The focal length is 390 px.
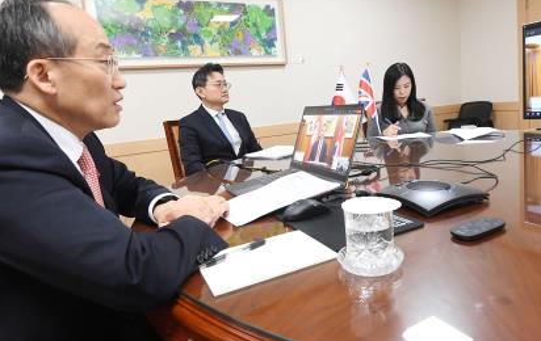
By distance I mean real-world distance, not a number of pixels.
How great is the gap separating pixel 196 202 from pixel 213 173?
834mm

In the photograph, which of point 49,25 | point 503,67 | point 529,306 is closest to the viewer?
point 529,306

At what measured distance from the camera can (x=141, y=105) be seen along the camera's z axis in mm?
3305

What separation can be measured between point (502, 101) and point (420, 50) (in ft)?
3.75

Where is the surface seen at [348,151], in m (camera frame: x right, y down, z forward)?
(0.22, -0.05, 1.08)

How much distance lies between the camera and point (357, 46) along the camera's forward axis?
4.12 m

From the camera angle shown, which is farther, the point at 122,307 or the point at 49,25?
the point at 49,25

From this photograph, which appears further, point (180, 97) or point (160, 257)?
point (180, 97)

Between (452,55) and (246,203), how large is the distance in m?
4.63

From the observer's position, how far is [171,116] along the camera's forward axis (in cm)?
343

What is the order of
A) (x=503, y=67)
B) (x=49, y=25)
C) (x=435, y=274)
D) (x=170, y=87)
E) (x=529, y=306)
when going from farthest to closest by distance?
(x=503, y=67)
(x=170, y=87)
(x=49, y=25)
(x=435, y=274)
(x=529, y=306)

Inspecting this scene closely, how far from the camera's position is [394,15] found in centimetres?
428

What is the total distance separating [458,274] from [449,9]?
502cm

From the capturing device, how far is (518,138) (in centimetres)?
197

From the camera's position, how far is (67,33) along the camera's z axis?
830mm

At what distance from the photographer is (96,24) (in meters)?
0.89

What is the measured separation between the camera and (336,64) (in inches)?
158

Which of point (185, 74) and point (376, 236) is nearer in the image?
point (376, 236)

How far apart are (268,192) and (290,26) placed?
118 inches

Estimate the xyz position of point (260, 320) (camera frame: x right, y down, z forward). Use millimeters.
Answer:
(-11, 196, 520)

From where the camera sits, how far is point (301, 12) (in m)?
3.77

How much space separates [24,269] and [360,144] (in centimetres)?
179

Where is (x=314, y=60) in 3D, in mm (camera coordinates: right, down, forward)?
(456, -1123, 3895)
